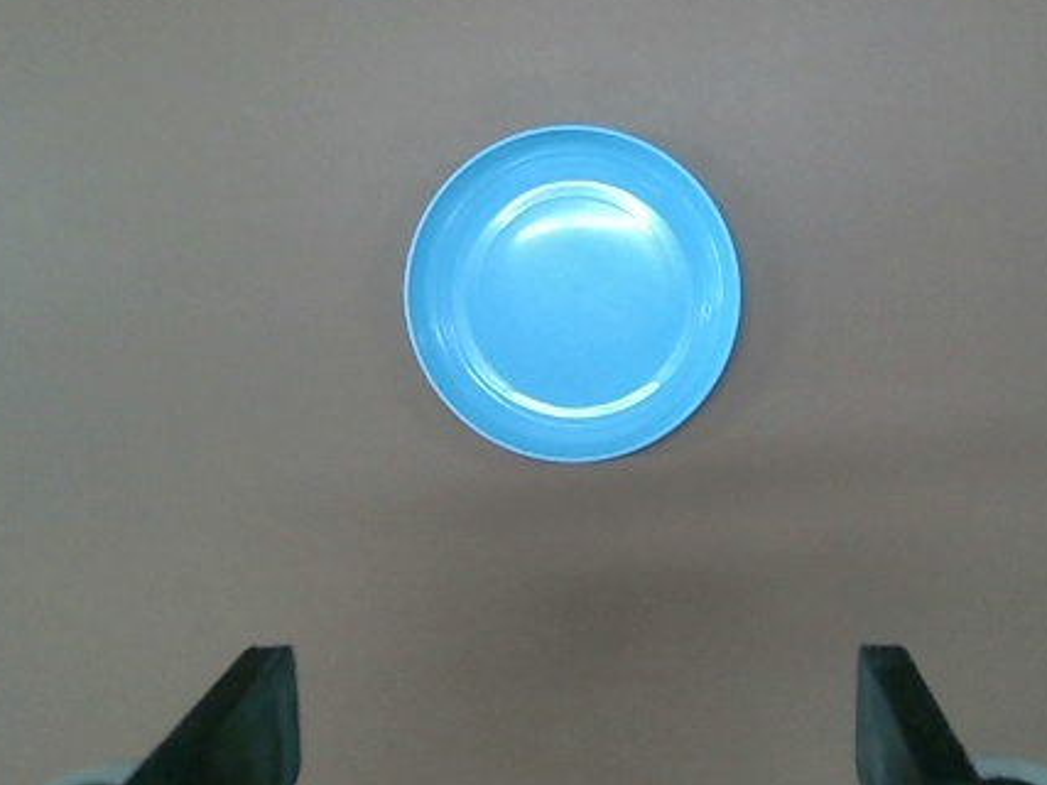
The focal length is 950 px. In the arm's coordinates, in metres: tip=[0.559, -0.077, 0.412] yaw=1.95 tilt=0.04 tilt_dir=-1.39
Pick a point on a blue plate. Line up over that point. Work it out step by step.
Blue plate: pixel (570, 278)
Spot straight below the gripper: (649, 355)
Offset right in the image ≈ -0.047 m
Offset up in the image ≈ 0.048 m
Image right, in the arm's axes = (cos(yaw), sin(yaw)) = (cos(1.95), sin(1.95)) = (-0.370, 0.929)
Image up, in the arm's axes = (-sin(yaw), cos(yaw)) = (-0.929, -0.370)
Move = offset right · image right + offset up · image up = -0.047 · (-0.370, 0.929) + 0.048 · (-0.929, -0.370) = (-0.027, -0.061) m
New position = tip + move = (0.559, -0.077) + (-0.027, -0.061) = (0.532, -0.138) m
Length of the move = √((-0.027)² + (-0.061)²) = 0.067 m
Lined up to begin with (within 0.02 m)? 0.067 ≥ 0.02, so no
